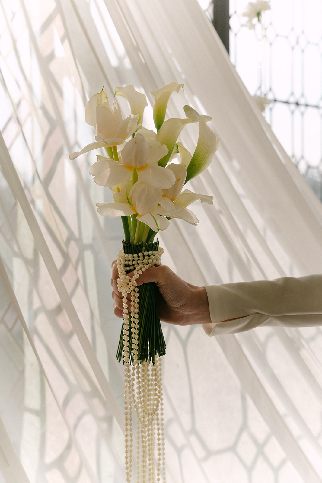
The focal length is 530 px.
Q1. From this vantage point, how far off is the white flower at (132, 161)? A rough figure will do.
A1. 79 centimeters.

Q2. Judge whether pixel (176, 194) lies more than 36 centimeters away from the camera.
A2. yep

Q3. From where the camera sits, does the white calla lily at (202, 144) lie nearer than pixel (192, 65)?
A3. yep

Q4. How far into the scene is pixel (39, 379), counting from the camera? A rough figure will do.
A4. About 105 centimeters from the camera.

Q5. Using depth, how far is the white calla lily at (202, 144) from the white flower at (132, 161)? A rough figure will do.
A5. That's roughly 13 centimeters.

